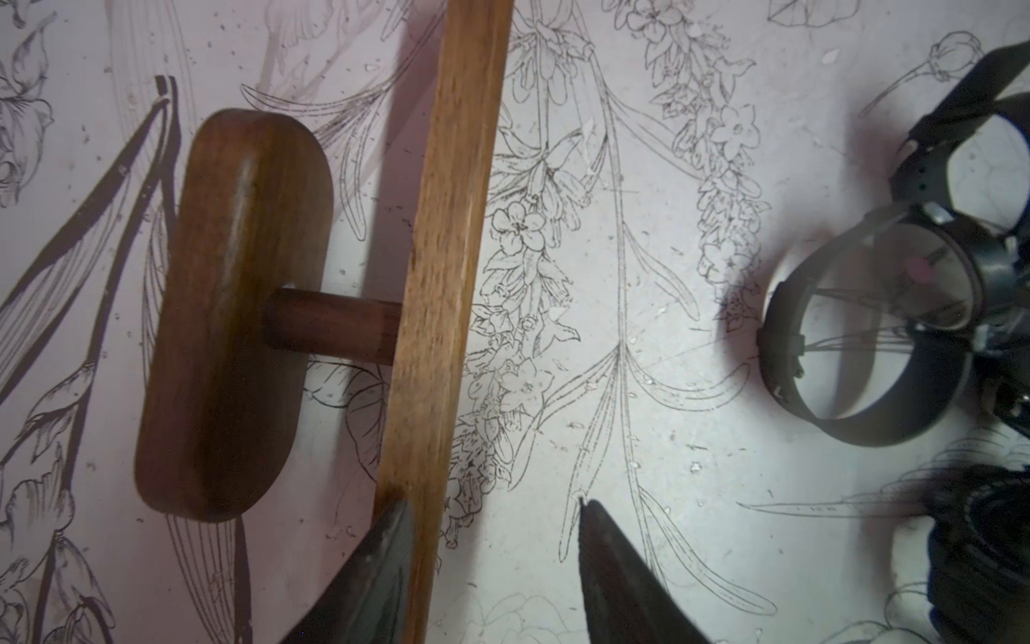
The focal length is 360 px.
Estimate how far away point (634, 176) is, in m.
0.150
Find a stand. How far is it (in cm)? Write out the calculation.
Location: (234, 312)
Edge pixels: (167, 280), (468, 322)
Size in pixels = √((468 - 167)² + (322 - 280)²) = 304 px
Actual size ≈ 8.7 cm
Distance = focal length · actual size / size in pixels = 360 · 8.7 / 304 = 10.3 cm
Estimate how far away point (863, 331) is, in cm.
14.3
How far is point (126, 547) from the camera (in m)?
0.151
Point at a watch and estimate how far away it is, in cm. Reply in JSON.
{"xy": [904, 273], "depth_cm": 13.0}
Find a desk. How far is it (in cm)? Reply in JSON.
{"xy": [668, 446], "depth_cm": 14.4}
